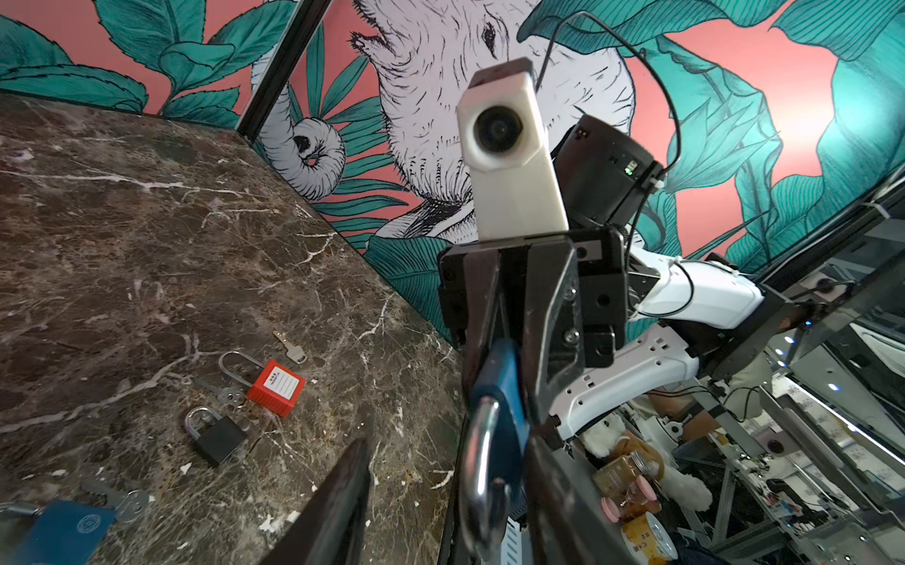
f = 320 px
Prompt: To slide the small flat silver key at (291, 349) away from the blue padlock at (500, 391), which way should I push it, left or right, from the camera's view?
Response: left

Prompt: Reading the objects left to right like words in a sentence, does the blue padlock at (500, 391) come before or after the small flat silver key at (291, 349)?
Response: after

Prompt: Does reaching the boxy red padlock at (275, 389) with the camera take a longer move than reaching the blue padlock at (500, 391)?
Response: yes

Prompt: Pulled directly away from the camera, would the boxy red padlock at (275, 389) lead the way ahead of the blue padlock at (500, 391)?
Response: yes

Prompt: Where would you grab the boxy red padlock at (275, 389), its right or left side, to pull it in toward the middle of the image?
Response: right

